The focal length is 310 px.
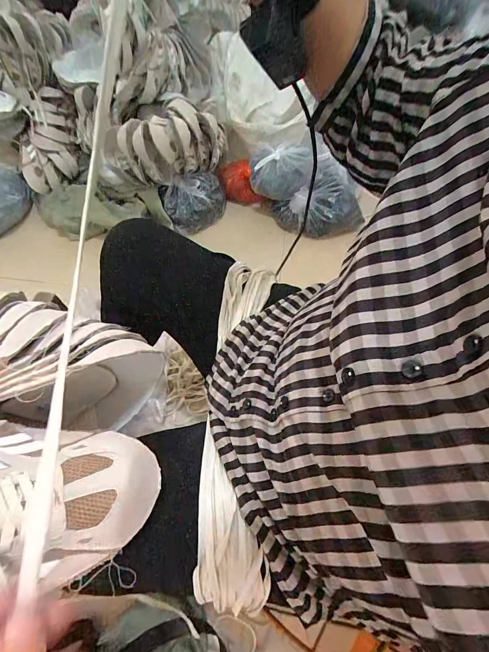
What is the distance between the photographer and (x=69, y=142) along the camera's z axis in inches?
44.18

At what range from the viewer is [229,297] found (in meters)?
0.475

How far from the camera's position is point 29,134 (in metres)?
1.066

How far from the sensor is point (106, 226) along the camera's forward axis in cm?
107.0

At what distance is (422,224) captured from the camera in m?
0.220

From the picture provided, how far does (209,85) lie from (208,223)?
0.465 m

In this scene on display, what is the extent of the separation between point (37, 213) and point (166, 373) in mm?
812

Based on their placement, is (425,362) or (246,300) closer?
(425,362)

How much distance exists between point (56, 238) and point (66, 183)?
232mm

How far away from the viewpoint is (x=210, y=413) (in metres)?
0.371

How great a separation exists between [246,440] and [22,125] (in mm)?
1299

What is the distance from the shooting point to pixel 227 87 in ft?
3.538

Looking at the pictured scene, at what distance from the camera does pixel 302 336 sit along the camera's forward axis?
0.303 m

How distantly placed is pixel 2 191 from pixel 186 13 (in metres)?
0.843

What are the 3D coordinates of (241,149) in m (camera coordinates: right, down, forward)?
(-0.010, -0.602, 1.062)

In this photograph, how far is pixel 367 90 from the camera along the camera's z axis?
0.310 metres

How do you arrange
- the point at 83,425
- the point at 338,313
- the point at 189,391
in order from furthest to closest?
1. the point at 189,391
2. the point at 83,425
3. the point at 338,313

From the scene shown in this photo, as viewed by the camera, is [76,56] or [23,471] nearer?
[23,471]

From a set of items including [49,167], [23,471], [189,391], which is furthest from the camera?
[49,167]

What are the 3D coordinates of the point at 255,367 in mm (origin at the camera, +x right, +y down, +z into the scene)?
(13, 46, 349)

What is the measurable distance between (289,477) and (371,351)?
0.142m

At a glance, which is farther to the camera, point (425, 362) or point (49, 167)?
point (49, 167)

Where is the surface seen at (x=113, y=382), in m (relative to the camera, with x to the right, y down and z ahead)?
(-0.171, 0.073, 0.406)
